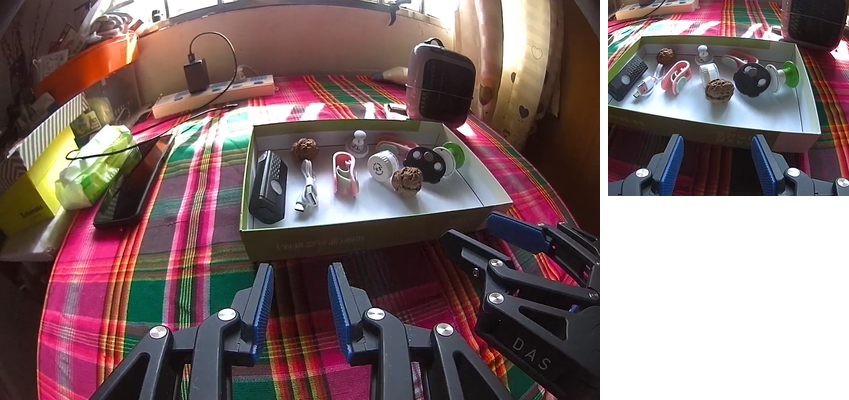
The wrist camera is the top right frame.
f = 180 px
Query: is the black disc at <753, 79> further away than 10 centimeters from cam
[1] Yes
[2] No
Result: [1] Yes
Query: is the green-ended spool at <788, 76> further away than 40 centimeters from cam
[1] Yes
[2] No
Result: [2] No
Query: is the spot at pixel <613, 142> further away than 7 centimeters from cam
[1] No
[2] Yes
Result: [2] Yes
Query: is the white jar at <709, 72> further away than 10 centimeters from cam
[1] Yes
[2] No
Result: [1] Yes
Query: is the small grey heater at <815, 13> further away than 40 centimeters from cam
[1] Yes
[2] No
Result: [2] No
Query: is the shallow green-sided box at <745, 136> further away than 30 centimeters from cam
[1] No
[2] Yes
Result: [1] No
